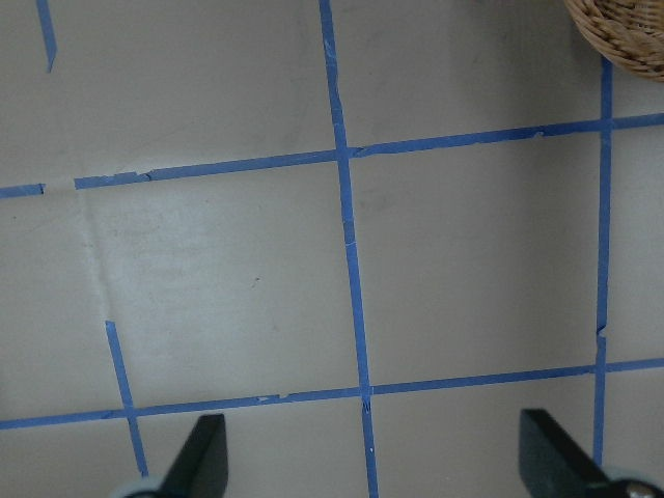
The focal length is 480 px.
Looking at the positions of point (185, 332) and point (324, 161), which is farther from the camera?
point (185, 332)

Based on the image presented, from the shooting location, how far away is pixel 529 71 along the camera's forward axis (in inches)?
16.44

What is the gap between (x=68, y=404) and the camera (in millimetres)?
501

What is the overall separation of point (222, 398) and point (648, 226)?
1.467 ft

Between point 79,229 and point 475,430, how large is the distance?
0.44 m

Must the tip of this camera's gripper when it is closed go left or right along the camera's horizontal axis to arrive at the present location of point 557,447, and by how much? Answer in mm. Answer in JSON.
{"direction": "right", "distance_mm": 44}

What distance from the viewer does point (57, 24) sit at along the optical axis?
16.29 inches

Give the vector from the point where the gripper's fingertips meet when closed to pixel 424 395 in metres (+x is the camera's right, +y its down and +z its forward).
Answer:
(0.081, 0.092, 0.332)

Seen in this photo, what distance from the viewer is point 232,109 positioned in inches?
16.86

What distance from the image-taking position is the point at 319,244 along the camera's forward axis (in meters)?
0.46

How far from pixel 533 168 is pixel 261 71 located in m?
0.26

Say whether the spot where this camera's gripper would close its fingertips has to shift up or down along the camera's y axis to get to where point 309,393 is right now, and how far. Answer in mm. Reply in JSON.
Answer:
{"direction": "down", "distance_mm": 90}

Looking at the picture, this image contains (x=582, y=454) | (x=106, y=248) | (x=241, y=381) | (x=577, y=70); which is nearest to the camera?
(x=582, y=454)

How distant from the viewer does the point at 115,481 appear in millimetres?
523

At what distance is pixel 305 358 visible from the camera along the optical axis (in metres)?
0.48

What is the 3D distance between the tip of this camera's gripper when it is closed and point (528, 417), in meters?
0.05

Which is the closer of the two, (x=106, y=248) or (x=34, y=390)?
(x=106, y=248)

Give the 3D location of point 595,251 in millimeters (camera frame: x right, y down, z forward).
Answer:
(246, 2, 455)

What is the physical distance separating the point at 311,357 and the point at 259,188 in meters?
0.17

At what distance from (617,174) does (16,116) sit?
1.794 ft

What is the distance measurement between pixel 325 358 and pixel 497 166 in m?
0.25

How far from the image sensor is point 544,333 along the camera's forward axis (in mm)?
474

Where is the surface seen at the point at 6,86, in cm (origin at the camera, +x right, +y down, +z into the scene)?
(-29.2, -14.5, 42.7)

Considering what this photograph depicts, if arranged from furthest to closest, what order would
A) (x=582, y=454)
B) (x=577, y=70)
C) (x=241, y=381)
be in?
(x=241, y=381), (x=577, y=70), (x=582, y=454)

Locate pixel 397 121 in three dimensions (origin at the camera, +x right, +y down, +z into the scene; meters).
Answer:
(0.057, -0.113, 0.429)

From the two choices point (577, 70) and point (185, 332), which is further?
point (185, 332)

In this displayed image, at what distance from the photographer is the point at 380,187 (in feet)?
1.45
